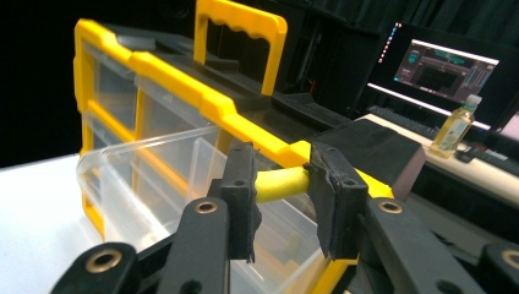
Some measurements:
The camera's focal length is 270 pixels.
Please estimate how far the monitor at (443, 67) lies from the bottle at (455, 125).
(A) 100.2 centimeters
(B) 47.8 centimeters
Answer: (B) 47.8 centimeters
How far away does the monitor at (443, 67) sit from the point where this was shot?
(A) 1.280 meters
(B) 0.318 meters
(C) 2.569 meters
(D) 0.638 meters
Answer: (A) 1.280 meters
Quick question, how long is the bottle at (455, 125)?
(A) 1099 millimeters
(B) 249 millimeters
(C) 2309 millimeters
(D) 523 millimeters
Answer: (B) 249 millimeters
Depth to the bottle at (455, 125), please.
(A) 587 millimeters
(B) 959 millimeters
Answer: (B) 959 millimeters
